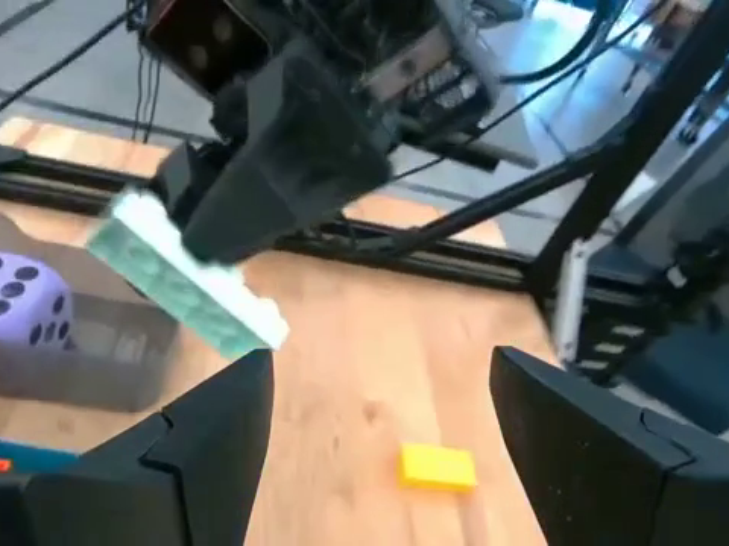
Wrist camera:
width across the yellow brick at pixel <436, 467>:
3.5 cm
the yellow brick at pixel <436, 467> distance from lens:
42.9 cm
